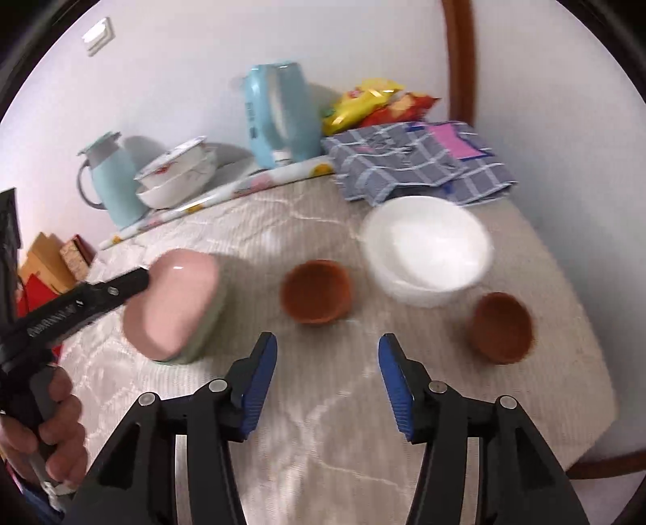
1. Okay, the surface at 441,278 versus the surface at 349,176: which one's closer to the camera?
The surface at 441,278
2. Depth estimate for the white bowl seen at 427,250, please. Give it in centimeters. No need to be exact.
25 centimetres
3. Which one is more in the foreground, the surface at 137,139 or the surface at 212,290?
The surface at 212,290
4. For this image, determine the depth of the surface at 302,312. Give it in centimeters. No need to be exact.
24 centimetres
